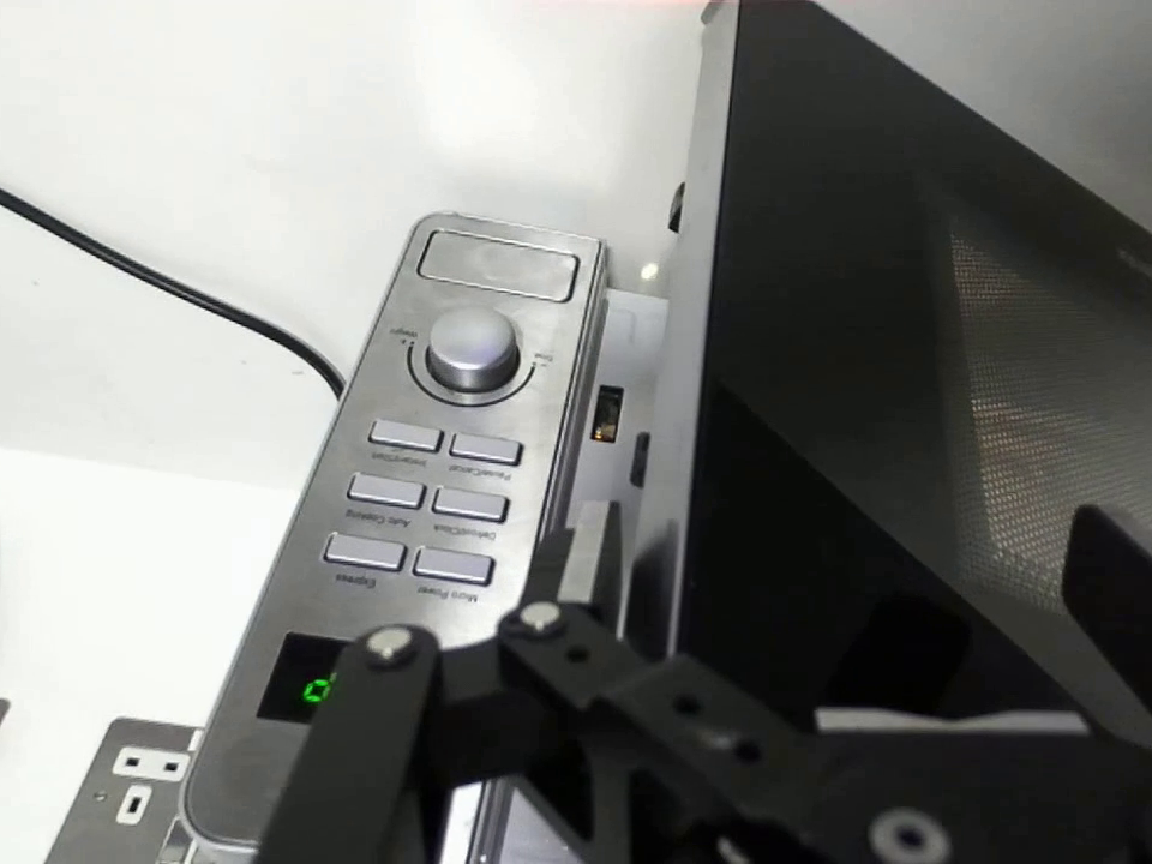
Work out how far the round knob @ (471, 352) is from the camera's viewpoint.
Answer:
291 mm
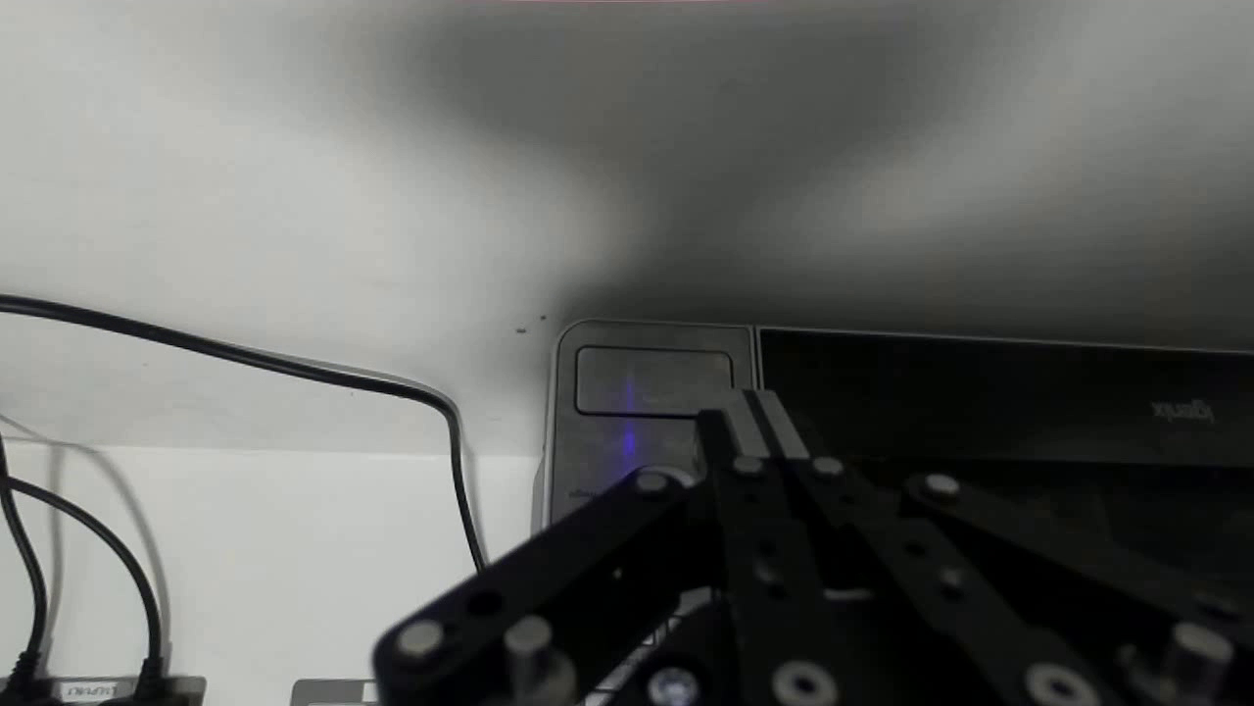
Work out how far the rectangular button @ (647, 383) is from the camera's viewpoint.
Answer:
255 mm
